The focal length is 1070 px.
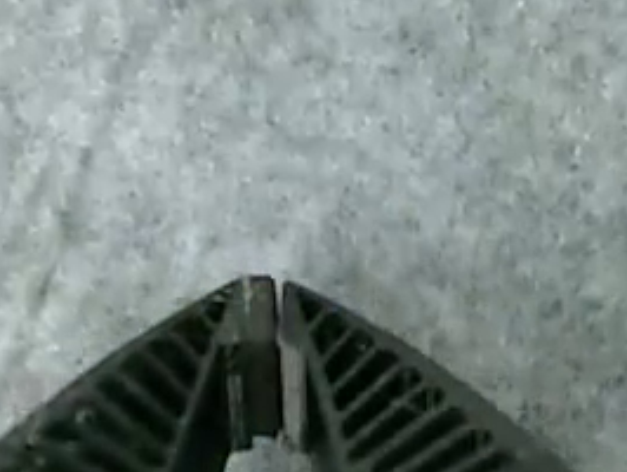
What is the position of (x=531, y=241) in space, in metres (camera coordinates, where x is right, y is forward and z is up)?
(0.028, 0.140, -0.001)

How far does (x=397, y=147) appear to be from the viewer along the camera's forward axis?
5.50 inches

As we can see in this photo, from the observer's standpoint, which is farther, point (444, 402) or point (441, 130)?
point (441, 130)

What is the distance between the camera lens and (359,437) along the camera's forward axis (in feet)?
0.333

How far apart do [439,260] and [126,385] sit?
0.049 m

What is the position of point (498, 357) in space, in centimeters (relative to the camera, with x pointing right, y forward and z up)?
(2.4, 14.1, -1.6)

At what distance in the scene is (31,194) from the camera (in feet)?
0.464

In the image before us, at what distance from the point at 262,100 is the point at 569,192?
4.2cm

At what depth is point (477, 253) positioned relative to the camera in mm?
141

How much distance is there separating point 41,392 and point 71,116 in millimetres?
36

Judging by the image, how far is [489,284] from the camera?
141mm

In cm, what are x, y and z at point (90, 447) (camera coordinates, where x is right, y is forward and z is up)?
(-2.0, 10.1, -1.9)

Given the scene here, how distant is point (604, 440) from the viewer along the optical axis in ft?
0.465

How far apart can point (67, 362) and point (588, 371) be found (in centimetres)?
6.8

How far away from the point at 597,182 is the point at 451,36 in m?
0.027

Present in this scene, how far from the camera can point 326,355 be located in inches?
4.54

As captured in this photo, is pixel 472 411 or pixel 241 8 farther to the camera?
pixel 241 8

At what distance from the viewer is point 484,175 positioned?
14.0 centimetres

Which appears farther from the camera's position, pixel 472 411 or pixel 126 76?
pixel 126 76

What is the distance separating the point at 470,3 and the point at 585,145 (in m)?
0.024

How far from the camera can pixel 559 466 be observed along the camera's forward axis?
95 millimetres
